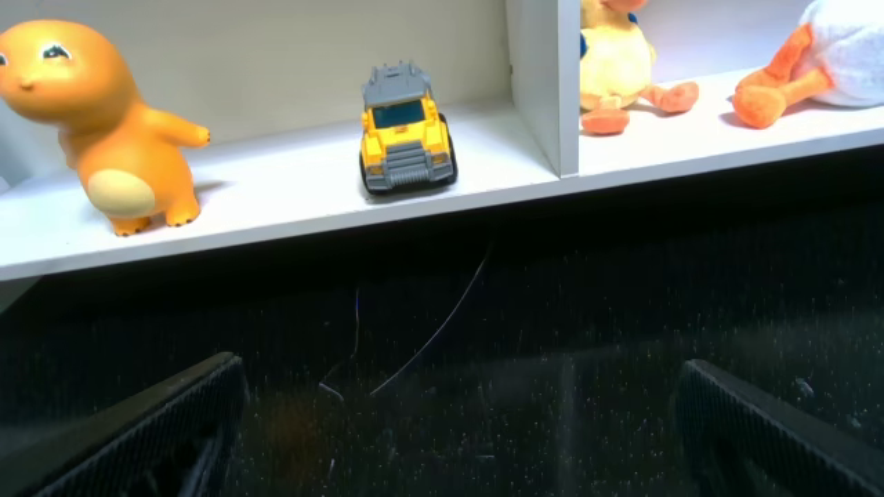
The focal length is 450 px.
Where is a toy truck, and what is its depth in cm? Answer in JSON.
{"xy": [406, 156], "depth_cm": 28.4}
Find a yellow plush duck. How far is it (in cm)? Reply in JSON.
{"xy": [618, 57], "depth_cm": 32.3}
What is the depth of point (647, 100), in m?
0.36
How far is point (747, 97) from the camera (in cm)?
30.0
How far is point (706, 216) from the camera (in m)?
0.40
